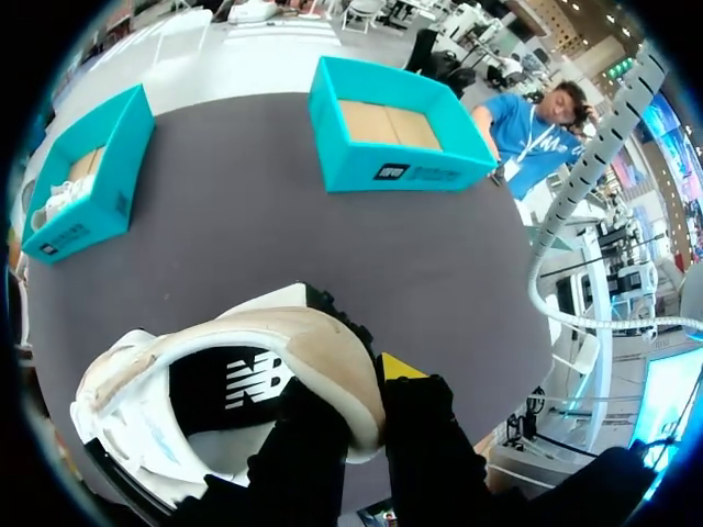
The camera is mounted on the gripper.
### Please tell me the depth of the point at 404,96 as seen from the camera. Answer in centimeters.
about 50.3 cm

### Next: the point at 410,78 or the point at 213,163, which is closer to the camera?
the point at 213,163

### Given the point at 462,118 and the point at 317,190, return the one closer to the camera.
the point at 317,190

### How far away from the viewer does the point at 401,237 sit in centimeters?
about 45.0 cm

